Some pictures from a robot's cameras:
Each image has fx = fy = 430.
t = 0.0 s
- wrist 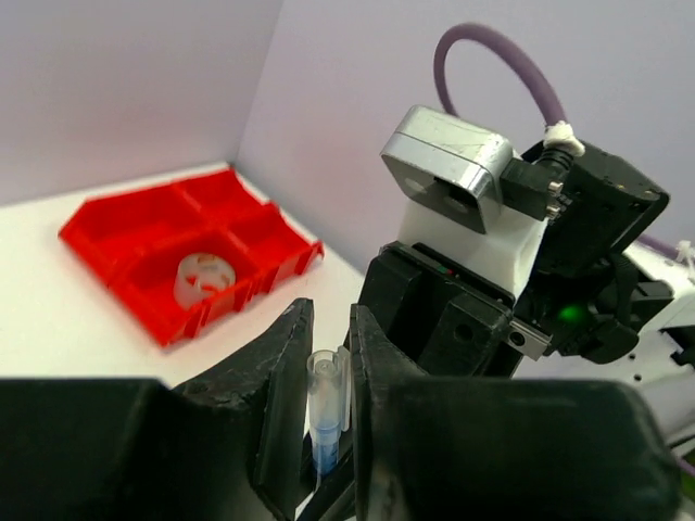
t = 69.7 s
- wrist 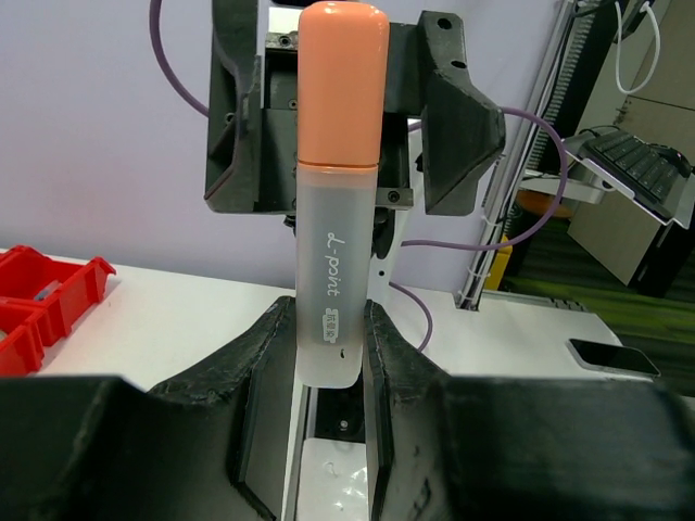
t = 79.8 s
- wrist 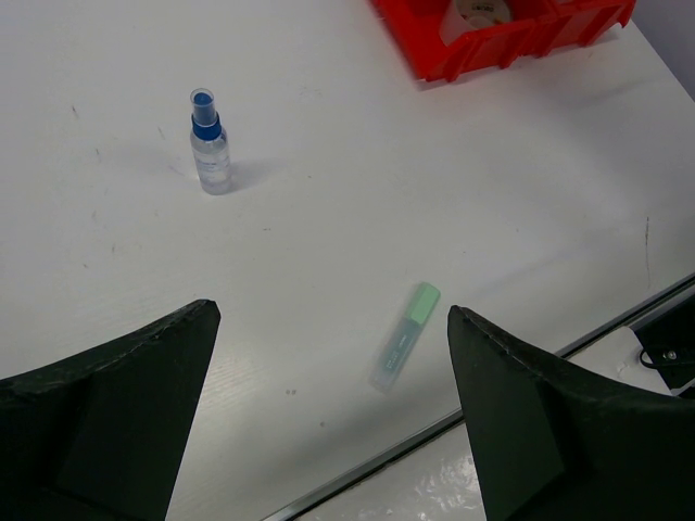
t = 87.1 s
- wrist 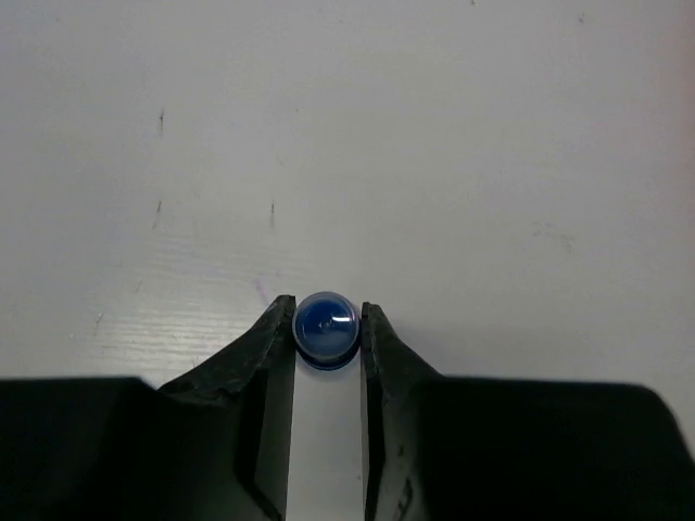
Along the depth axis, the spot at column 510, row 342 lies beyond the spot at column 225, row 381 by 169 mm.
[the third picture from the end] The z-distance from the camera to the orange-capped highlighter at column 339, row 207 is 120 mm.
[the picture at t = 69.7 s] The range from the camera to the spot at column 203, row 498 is 60 mm.
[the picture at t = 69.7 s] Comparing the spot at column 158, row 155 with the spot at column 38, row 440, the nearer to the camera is the spot at column 38, row 440.
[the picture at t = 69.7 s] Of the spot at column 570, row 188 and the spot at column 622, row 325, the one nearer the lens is the spot at column 570, row 188.
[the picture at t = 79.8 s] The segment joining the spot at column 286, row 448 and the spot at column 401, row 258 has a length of 214 mm.
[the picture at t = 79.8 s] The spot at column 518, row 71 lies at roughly 575 mm from the camera.
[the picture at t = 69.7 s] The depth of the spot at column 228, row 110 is 184 mm.
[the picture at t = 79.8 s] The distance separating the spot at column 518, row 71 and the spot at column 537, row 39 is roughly 43 mm.
